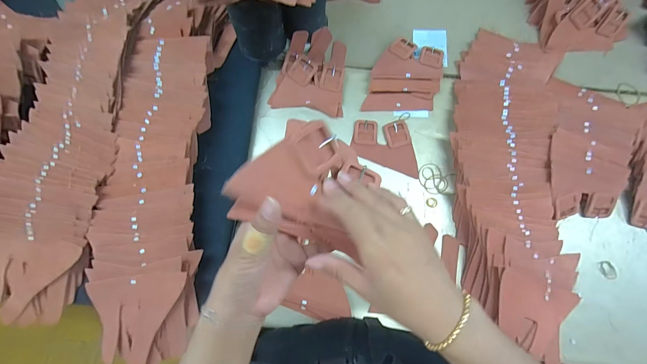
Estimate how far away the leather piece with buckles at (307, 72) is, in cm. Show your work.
Edges: (326, 27), (327, 115)
Physical size ~ 18.0 cm
Size in pixels = sqrt((327 - 326)**2 + (115 - 27)**2) = 88 px
Focal length ~ 300 px
Distance from the camera = focal length * physical size / size in pixels = 300 * 18.0 / 88 = 61.4 cm
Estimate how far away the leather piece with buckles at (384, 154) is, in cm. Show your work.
Edges: (350, 143), (418, 170)
Physical size ~ 14.6 cm
Size in pixels = sqrt((418 - 350)**2 + (170 - 143)**2) = 73 px
Distance from the camera = focal length * physical size / size in pixels = 300 * 14.6 / 73 = 60.0 cm
